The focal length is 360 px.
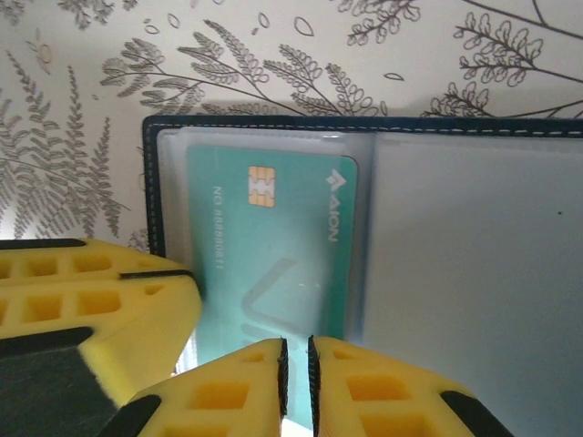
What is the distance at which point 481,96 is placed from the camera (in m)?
0.083

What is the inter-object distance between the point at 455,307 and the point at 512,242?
23mm

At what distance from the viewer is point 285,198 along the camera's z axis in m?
0.099

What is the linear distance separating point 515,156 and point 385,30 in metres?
0.044

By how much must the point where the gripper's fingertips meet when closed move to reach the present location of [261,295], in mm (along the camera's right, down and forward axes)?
(-11, -12, 16)

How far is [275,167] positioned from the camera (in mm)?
98

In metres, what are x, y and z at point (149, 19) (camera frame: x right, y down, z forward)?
(-0.049, -0.068, 0.120)

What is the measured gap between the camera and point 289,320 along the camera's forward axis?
0.107 meters

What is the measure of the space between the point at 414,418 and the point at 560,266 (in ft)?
0.179

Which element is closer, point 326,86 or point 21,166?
point 326,86

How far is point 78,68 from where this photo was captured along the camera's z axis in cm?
14.1

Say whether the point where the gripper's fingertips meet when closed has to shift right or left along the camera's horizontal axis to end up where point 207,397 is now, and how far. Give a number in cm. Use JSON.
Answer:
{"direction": "left", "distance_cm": 1.8}

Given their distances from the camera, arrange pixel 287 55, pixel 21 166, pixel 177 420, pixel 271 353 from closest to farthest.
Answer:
pixel 177 420 < pixel 271 353 < pixel 287 55 < pixel 21 166

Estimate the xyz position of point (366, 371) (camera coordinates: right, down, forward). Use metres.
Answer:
(0.014, 0.031, 0.071)

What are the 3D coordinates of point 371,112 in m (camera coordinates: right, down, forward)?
(0.021, -0.028, 0.095)

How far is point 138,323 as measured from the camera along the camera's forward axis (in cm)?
8.9

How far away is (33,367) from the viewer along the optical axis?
73mm

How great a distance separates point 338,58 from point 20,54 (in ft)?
0.486

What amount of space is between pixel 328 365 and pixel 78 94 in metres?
0.144

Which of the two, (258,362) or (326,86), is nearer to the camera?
(258,362)

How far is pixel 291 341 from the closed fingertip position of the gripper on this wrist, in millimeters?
15

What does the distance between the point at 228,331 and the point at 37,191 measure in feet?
0.416

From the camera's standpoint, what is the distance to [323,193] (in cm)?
9.3

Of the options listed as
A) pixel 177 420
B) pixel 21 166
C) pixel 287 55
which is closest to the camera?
pixel 177 420

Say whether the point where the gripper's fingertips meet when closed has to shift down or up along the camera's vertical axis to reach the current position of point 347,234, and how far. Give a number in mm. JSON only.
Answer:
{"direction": "up", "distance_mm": 31}

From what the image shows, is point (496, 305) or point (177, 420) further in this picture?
point (496, 305)

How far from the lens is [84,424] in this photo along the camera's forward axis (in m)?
0.084
